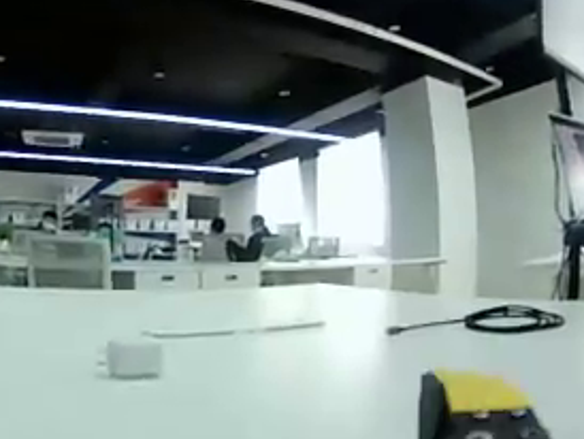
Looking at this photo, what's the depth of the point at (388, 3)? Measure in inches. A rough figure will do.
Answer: 141
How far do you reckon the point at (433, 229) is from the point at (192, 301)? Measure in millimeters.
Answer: 4148
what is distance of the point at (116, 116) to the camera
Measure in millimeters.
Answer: 5248
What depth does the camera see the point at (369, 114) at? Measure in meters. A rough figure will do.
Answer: 6.31
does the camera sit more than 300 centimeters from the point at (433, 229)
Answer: Yes.
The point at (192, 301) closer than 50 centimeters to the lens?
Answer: No.
